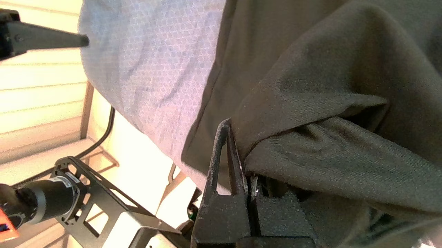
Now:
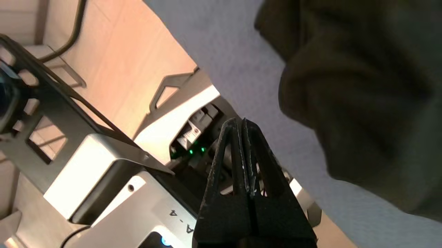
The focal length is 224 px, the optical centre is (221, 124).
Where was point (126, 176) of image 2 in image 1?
[147, 239]
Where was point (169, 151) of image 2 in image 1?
[186, 215]
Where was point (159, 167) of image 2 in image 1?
[170, 230]
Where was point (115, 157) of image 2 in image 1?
[139, 226]
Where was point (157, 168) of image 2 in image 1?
[169, 230]
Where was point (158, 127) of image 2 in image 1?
[175, 196]
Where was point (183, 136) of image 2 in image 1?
[195, 201]
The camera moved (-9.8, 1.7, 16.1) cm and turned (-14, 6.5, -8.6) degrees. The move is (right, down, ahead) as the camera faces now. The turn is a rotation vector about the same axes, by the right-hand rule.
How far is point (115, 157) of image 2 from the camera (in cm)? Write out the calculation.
In image 1: (139, 226)
Lens distortion: small
Without the rotation = (139, 226) rotated by (14, -6.5, 8.6) degrees = (106, 154)
Disparity in x = 106 − 115 = -9 px, too small to triangulate
Estimated depth ≈ 29.8 cm
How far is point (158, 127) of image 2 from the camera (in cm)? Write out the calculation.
In image 1: (175, 196)
Lens distortion: small
Without the rotation = (175, 196) rotated by (14, -6.5, 8.6) degrees = (144, 131)
Disparity in x = 144 − 158 = -14 px
Pixels from centre = 144 − 221 = -77 px
Depth = (focal length × move right − pixels from centre × move ahead) ÷ disparity = (224 × (-9.8) − (-77) × 16.1) ÷ (-14) = (-2195.2 − (-1239.7)) ÷ (-14) = -955.5 ÷ (-14) = 68.2 cm
